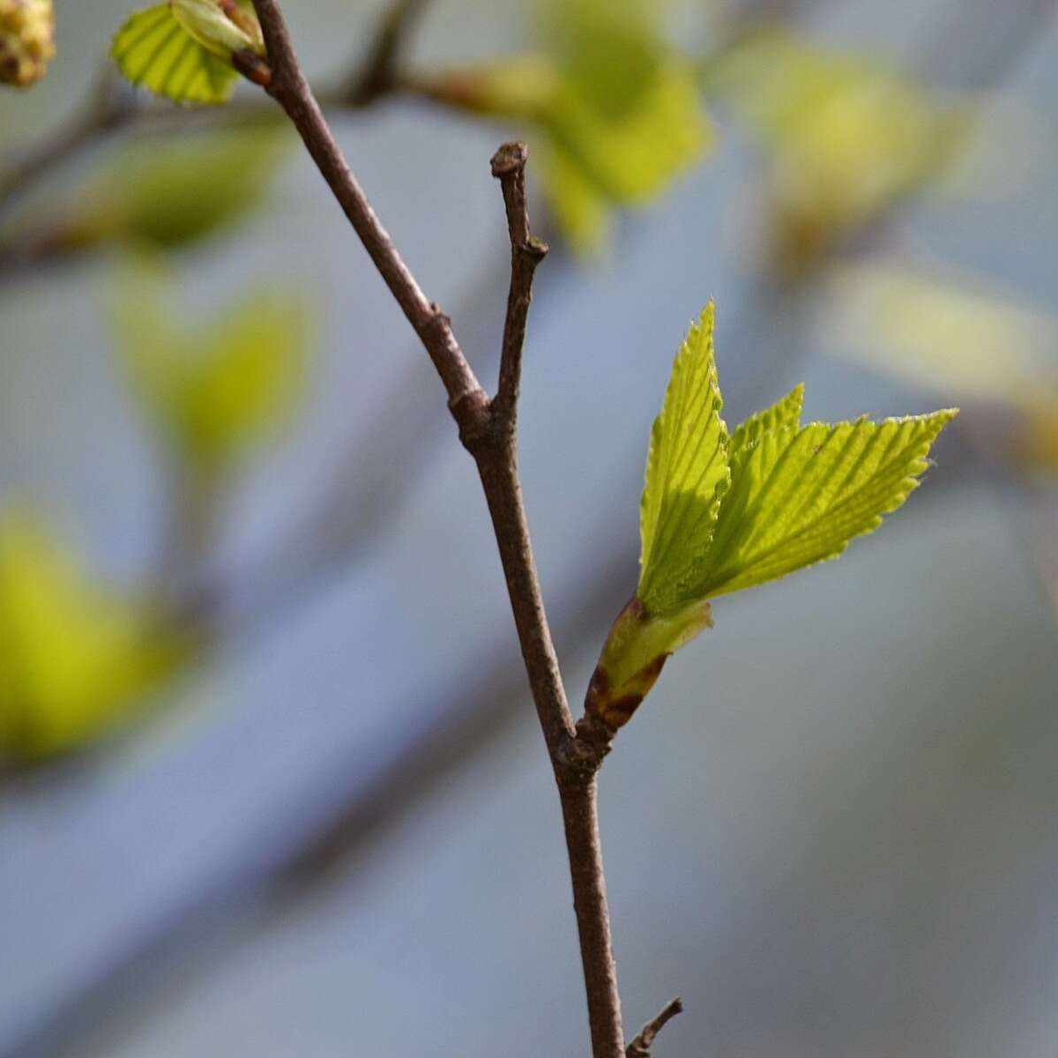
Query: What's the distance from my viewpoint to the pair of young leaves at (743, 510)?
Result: 16.6 centimeters or so.
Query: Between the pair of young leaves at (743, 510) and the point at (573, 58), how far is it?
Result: It comes to 5.8 centimeters.
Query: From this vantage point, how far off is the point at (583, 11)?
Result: 21.2 centimeters from the camera.
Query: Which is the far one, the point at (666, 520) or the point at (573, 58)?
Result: That's the point at (573, 58).
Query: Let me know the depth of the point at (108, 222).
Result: It's about 22.6 centimeters away.
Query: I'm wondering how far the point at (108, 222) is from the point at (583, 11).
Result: My estimate is 4.8 centimeters.
